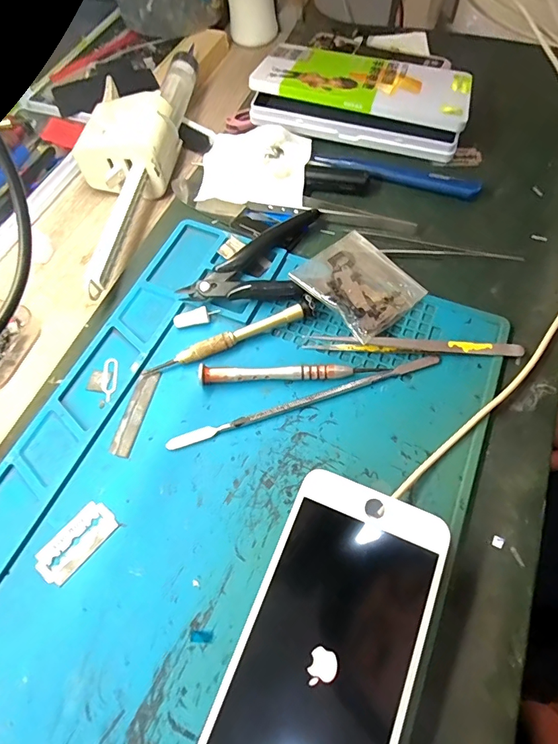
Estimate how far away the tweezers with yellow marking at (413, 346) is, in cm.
27.3
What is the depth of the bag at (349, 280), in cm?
29.1
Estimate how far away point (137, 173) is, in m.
0.323
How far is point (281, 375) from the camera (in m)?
0.264
